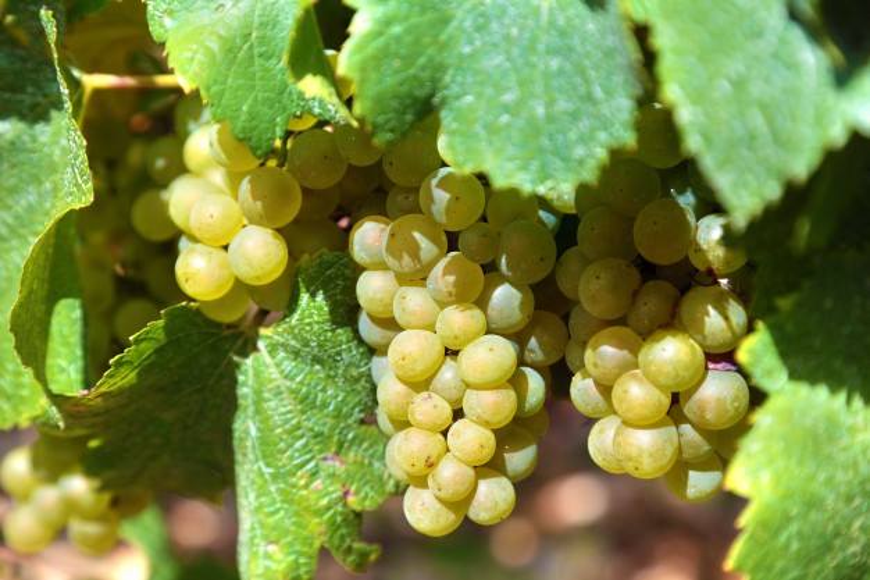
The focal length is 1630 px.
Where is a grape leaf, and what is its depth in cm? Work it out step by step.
Location: (164, 408)
Edges: (114, 487), (216, 324)
Apparent size = √((216 - 114)² + (487 - 324)²) = 192 px
Physical size ≈ 4.7 cm
Depth = focal length × physical size / apparent size = 1630 × 4.7 / 192 = 39.9 cm
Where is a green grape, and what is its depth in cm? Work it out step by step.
Location: (671, 360)
Edges: (642, 347), (702, 376)
Apparent size = √((702 - 642)² + (376 - 347)²) = 67 px
Physical size ≈ 1.3 cm
Depth = focal length × physical size / apparent size = 1630 × 1.3 / 67 = 31.6 cm
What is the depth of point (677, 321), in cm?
33.4
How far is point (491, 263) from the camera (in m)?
0.351
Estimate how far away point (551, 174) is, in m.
0.311
